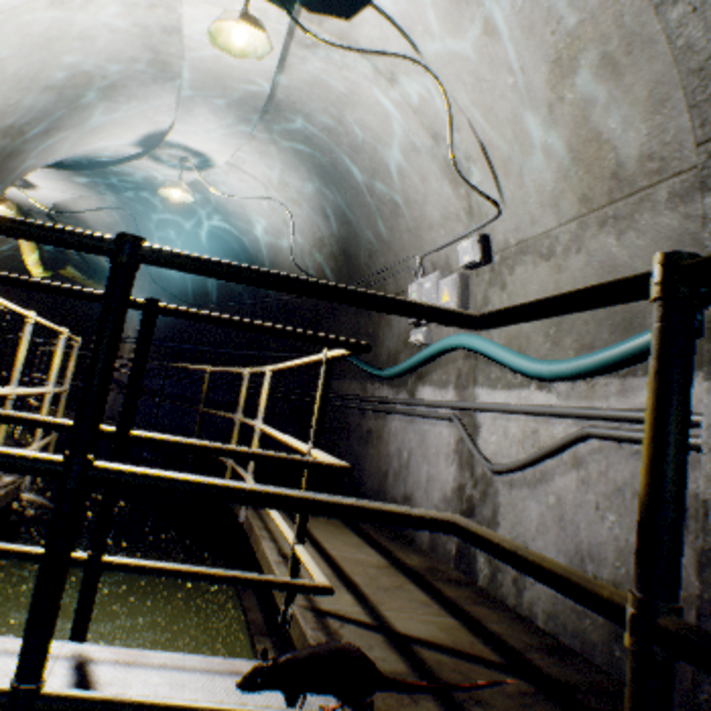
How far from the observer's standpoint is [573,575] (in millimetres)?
1141

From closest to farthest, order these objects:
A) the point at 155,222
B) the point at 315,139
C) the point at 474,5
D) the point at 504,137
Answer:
the point at 474,5 < the point at 504,137 < the point at 315,139 < the point at 155,222

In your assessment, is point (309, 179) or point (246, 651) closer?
point (246, 651)

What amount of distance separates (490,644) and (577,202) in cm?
236

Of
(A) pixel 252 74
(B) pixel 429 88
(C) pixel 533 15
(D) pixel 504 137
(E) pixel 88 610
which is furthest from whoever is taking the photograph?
(A) pixel 252 74

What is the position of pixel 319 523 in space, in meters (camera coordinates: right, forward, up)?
(-0.32, 5.75, -1.40)

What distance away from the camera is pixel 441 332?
224 inches

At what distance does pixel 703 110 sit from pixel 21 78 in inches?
199

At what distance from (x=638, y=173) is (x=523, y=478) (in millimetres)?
1917

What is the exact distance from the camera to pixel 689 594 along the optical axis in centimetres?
277

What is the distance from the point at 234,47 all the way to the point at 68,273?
14.8m

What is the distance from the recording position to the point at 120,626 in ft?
17.6

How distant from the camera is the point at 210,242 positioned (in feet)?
33.4

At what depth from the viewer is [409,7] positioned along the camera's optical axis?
4.08 meters

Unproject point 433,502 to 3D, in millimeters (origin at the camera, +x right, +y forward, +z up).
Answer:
(613, 5397, -1145)

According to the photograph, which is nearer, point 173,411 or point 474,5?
point 474,5

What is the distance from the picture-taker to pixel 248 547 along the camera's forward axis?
21.2 feet

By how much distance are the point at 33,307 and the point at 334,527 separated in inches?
701

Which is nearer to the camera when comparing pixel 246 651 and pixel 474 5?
pixel 474 5

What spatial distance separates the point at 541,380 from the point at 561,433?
310mm

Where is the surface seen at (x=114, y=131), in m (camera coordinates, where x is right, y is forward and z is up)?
(-2.77, 7.10, 2.59)

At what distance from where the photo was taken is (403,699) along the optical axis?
95.4 inches

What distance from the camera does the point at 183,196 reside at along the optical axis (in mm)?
8040
